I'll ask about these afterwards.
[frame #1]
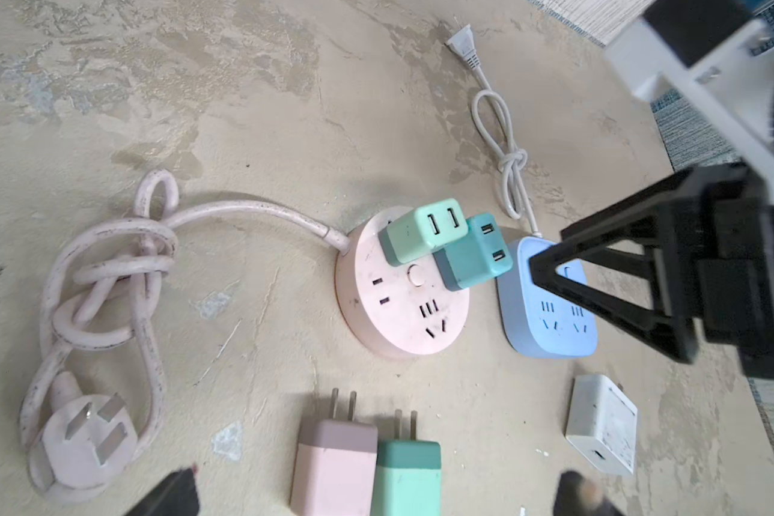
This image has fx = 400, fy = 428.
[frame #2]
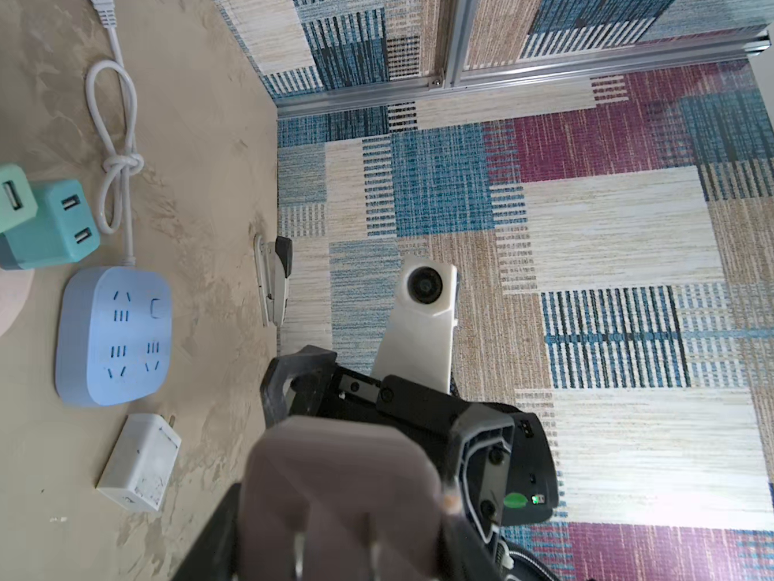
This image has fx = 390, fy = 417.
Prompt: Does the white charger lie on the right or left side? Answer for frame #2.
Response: left

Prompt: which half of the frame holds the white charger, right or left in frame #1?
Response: right

